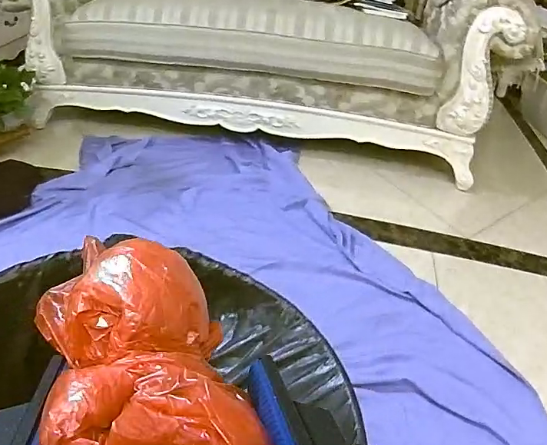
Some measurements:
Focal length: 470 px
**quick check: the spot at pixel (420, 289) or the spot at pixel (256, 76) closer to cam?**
spot at pixel (420, 289)

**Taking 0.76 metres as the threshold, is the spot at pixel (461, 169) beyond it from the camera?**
Yep

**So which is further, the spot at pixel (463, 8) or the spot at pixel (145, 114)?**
spot at pixel (145, 114)

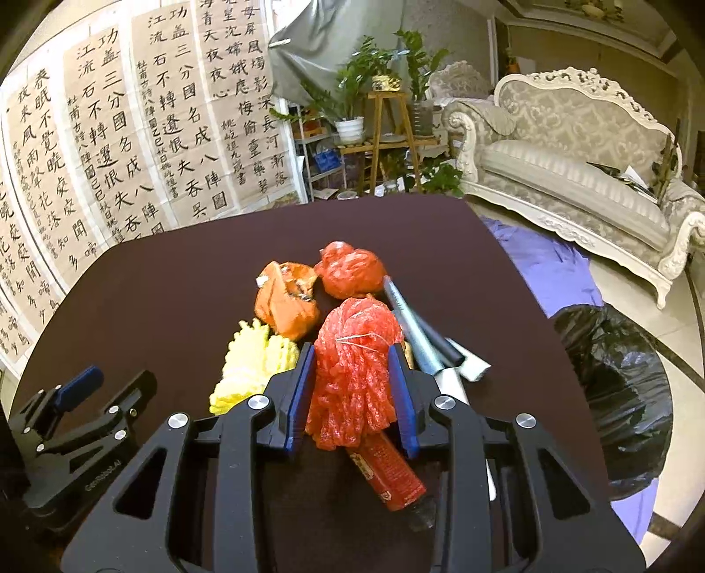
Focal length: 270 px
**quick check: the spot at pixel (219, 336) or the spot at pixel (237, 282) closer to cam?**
spot at pixel (219, 336)

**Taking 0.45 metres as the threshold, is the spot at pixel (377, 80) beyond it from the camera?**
Yep

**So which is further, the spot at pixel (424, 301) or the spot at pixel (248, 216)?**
spot at pixel (248, 216)

